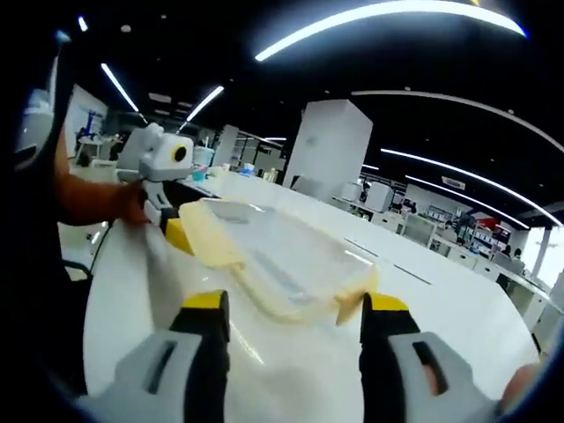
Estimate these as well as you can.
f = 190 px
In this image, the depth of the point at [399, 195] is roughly 5.29 meters.
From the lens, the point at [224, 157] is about 5.57 meters away.
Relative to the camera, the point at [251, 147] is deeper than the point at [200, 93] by 1.50 meters.
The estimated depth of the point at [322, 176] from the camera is 3.12 meters.
